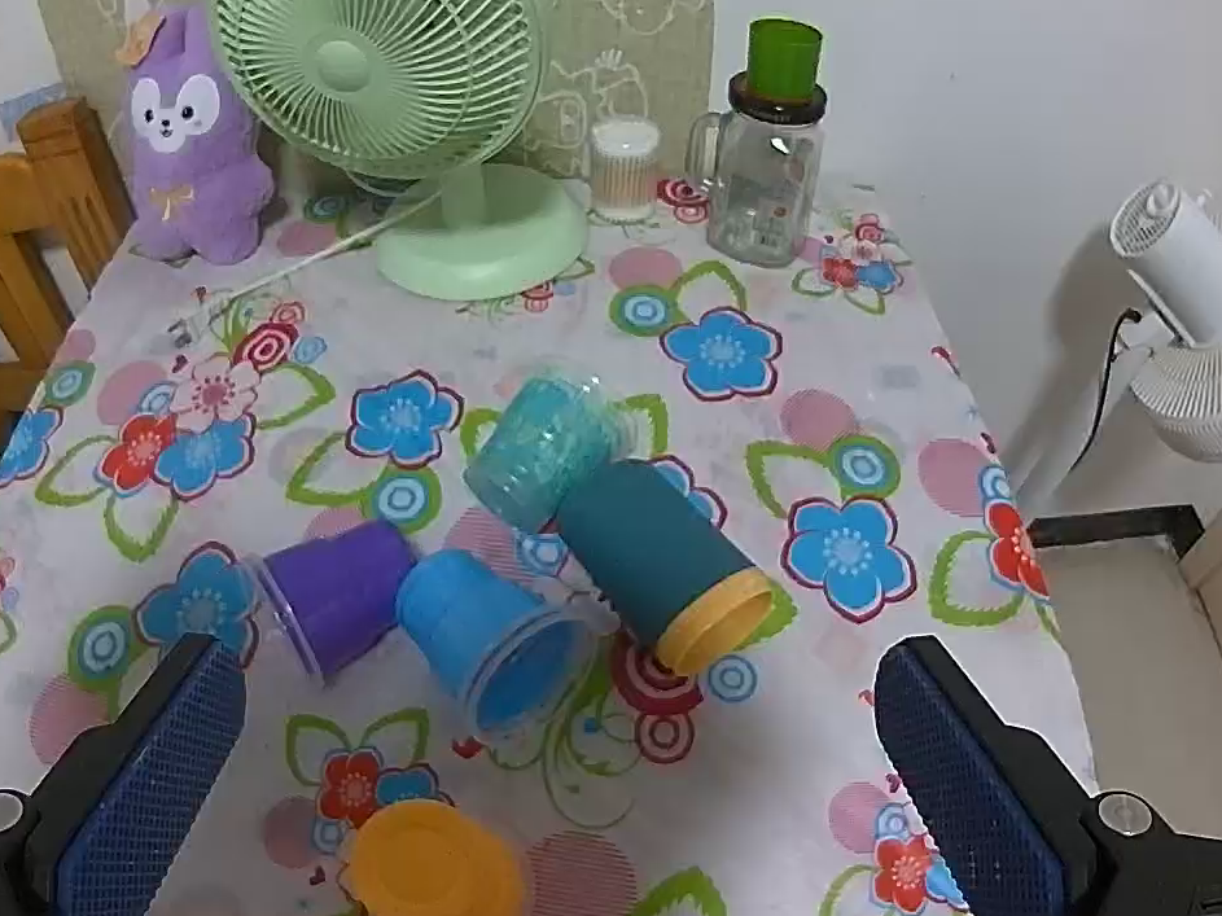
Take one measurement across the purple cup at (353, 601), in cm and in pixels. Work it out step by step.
Actual size ~ 5.8 cm
Edges: (323, 538), (375, 645)
Size in pixels = sqrt((375 - 323)**2 + (645 - 538)**2) = 119 px
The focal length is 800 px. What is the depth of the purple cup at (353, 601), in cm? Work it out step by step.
Distance = focal length * actual size / size in pixels = 800 * 5.8 / 119 = 39.0 cm
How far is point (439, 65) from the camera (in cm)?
40.7
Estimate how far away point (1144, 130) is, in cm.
62.8
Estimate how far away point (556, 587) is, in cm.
42.8
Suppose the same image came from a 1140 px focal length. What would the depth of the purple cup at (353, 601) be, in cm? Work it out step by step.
Distance = focal length * actual size / size in pixels = 1140 * 5.8 / 119 = 55.6 cm
